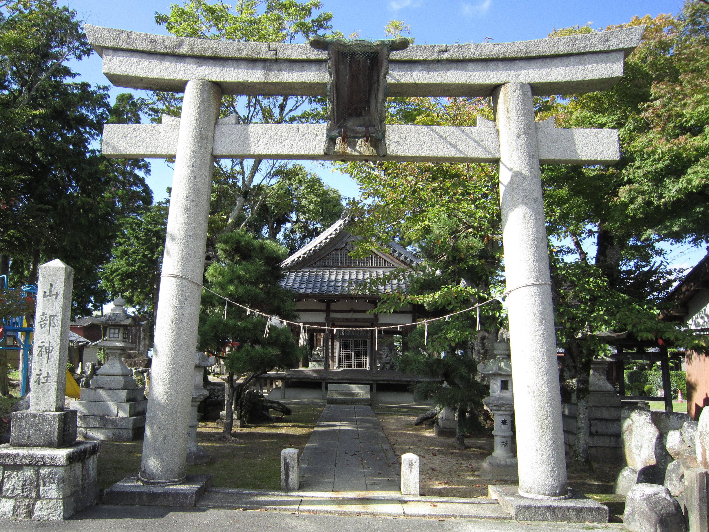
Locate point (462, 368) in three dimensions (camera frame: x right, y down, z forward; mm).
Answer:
(2175, 2061, 9641)

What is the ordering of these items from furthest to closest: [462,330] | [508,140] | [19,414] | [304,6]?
[304,6]
[462,330]
[508,140]
[19,414]

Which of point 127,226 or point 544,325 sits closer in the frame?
point 544,325

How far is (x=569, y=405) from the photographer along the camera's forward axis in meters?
9.41

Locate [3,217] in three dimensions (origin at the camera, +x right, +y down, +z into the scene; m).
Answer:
(-10.24, -1.42, 14.00)

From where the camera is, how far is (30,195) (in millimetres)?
15703

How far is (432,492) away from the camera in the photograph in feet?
21.5

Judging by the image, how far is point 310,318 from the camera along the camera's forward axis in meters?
18.4

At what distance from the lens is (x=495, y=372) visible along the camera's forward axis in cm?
800

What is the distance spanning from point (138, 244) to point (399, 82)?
17.1 m

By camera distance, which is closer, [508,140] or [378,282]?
[508,140]

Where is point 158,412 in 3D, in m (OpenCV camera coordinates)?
(-2.19, 1.65, 5.37)

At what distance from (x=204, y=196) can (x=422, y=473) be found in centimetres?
555

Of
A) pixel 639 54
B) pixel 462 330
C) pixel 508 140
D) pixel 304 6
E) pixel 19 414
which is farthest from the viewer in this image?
pixel 304 6

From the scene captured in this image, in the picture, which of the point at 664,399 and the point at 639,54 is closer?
the point at 639,54

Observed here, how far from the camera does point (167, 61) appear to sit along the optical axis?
6.02 meters

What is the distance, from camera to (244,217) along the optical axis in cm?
2769

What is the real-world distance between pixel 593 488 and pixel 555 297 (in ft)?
9.77

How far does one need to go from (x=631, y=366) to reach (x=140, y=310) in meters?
24.1

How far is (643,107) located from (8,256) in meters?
19.8

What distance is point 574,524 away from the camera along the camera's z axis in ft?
16.4

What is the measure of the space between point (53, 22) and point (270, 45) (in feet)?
50.8

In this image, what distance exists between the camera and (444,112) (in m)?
11.0
